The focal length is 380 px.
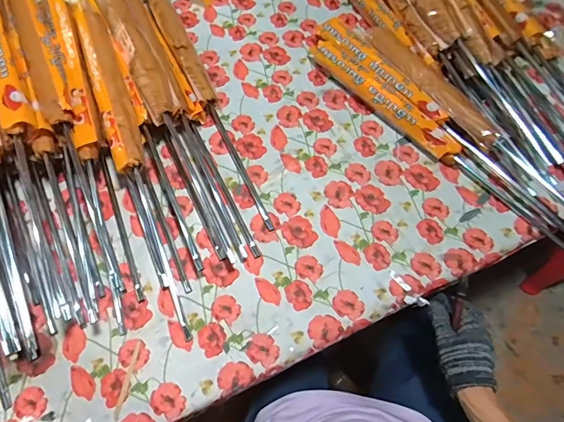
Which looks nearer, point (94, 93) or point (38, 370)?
point (38, 370)

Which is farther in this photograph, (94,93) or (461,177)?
(461,177)

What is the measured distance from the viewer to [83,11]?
0.603 m

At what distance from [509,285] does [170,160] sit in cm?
134.5

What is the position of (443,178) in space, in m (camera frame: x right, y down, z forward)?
(0.269, -0.057, 0.663)

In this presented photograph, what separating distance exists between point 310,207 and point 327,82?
0.274m

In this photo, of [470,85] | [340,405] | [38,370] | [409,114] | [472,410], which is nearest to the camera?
[38,370]

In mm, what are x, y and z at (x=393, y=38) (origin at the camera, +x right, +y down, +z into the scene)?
(218, -344, 758)

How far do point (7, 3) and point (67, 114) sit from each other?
0.853 ft

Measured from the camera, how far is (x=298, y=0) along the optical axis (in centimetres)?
82.0

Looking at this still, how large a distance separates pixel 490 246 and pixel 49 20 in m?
0.800

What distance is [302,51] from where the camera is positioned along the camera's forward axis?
29.81 inches

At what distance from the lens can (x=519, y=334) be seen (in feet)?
4.606

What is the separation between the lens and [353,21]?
819 millimetres

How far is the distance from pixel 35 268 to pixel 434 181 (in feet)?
2.080

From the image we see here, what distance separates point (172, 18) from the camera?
0.730 meters

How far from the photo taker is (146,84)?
58.6 cm

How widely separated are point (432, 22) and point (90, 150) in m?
0.647

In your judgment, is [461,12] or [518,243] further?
[461,12]

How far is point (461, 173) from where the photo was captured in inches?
26.40

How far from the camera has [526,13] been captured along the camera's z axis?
809 mm

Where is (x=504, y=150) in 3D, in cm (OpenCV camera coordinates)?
(37.2, -10.5, 67.3)

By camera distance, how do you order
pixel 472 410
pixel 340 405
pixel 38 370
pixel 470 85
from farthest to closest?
1. pixel 470 85
2. pixel 340 405
3. pixel 472 410
4. pixel 38 370
